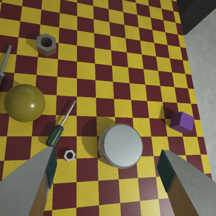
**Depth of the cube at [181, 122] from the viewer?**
Roughly 380 mm.

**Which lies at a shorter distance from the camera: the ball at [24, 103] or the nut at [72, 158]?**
The closer one is the ball.

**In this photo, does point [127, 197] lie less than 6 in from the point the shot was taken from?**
No

